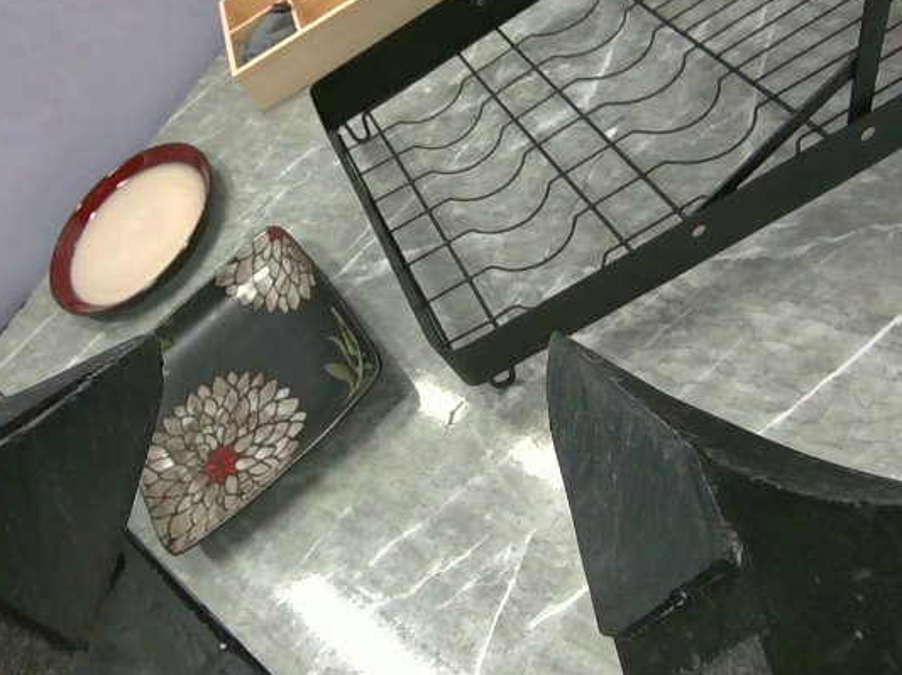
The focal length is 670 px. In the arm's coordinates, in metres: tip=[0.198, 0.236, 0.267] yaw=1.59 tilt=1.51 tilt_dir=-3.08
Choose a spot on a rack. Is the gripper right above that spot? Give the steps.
Rack: at (557, 347)
Going straight down, the gripper lands at: (603, 573)
Error right in the picture ~ 0.043 m (as if seen from straight overhead; perspective puts the point's pixel left of the landing spot)
Error up in the picture ~ -0.003 m
Picture right, in the arm's axes = (cos(yaw), sin(yaw)) = (cos(1.59), sin(1.59)) = (-0.019, 1.000)
Picture up, in the arm's axes = (-sin(yaw), cos(yaw)) = (-1.000, -0.019)
Move = error right * picture right + error up * picture up = 0.043 * (-0.019, 1.000) + (-0.003) * (-1.000, -0.019) = (0.002, 0.043) m
Target = tip + move = (0.198, 0.236) + (0.002, 0.043) = (0.200, 0.279) m
Length of the move = sqrt(0.002**2 + 0.043**2) = 0.043 m
Lined up (within 0.02 m)? 0.043 >= 0.02, so no
